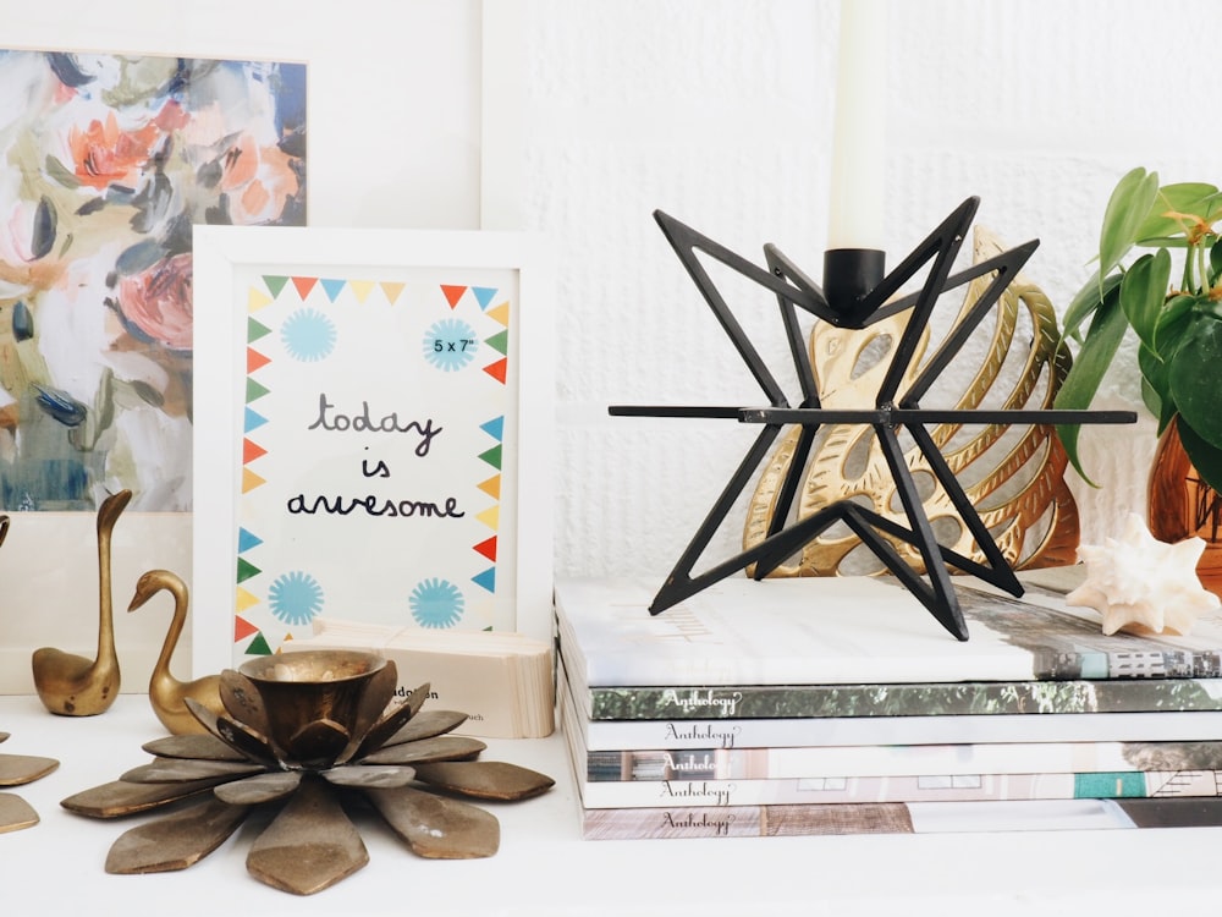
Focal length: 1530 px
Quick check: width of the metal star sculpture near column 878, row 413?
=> 0.197 m.
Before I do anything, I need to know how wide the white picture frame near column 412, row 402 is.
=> 0.160 m.
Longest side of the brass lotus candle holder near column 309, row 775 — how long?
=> 0.164 m.
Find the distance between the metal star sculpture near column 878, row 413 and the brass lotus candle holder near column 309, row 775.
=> 0.237 m.
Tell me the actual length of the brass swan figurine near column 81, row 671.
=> 0.092 m.
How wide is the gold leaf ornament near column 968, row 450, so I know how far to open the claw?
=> 0.123 m.
